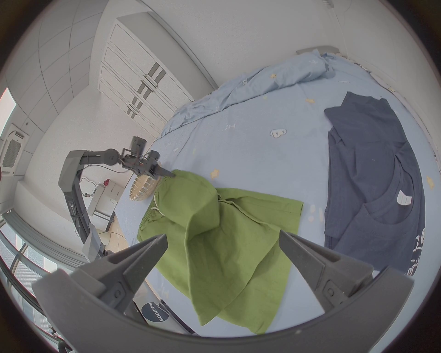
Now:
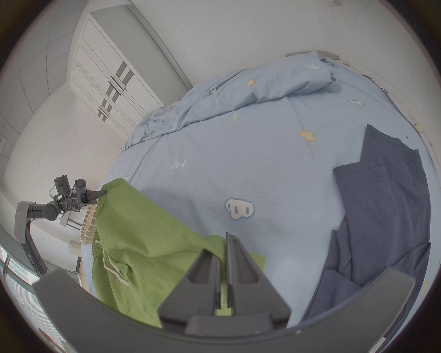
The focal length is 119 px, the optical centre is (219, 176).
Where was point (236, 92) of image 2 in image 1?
[263, 82]
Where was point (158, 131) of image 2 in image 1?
[199, 115]
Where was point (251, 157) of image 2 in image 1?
[280, 113]
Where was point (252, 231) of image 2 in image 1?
[287, 139]
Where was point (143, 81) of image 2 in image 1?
[175, 79]
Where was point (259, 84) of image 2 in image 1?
[278, 76]
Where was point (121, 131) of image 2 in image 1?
[150, 127]
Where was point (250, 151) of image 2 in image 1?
[278, 111]
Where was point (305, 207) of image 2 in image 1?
[311, 126]
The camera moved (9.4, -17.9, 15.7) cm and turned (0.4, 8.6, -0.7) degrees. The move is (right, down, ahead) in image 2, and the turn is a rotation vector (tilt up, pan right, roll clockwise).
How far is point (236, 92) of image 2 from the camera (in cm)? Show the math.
In image 1: (263, 82)
Lens distortion: too large to triangulate
Depth by eye ~ 35.8 cm
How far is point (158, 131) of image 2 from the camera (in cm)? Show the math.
In image 1: (199, 115)
Lens distortion: too large to triangulate
Depth by eye ~ 60.1 cm
